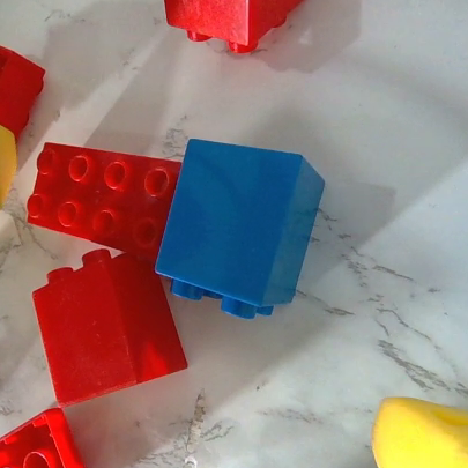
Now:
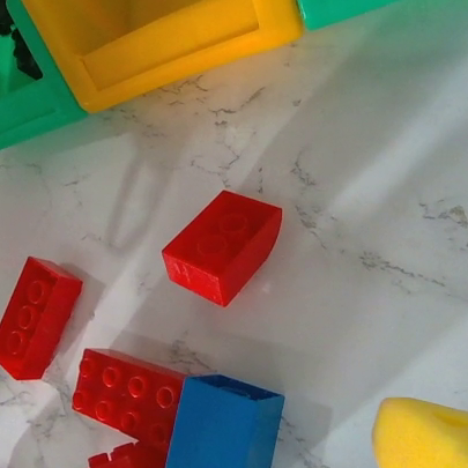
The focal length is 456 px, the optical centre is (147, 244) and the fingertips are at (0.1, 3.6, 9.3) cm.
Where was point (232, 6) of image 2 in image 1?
out of view
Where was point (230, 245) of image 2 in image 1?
out of view
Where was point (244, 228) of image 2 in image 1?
out of view
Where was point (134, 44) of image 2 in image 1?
out of view
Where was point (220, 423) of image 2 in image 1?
[241, 191]
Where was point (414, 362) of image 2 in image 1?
out of view
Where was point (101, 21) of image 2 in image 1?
out of view
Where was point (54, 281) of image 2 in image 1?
[5, 58]
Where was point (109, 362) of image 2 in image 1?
[77, 151]
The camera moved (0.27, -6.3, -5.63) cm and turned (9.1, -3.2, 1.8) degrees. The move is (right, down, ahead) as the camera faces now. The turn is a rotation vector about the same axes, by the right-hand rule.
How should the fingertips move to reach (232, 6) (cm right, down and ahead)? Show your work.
In image 1: out of view, so can't triangulate
Estimated depth ≈ 19.7 cm
Right of the camera = (x − centre x) × depth / focal length = (232 − 147) × 19.7 / 456 = 3.7 cm
Down from the camera = (y − centre y) × depth / focal length = (6 − 244) × 19.7 / 456 = -10.3 cm
Offset = (right, down, depth) − fingertips = (3.7, -10.3, 19.7) − (0.1, 3.6, 9.3) = (3.6, -13.9, 10.4) cm
Between the fingers? no
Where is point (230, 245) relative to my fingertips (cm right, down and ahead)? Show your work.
In image 1: out of view, so can't triangulate
Estimated depth ≈ 19.1 cm
Right of the camera = (x − centre x) × depth / focal length = (230 − 147) × 19.1 / 456 = 3.5 cm
Down from the camera = (y − centre y) × depth / focal length = (245 − 244) × 19.1 / 456 = 0.0 cm
Offset = (right, down, depth) − fingertips = (3.5, 0.0, 19.1) − (0.1, 3.6, 9.3) = (3.4, -3.6, 9.8) cm
Between the fingers? no
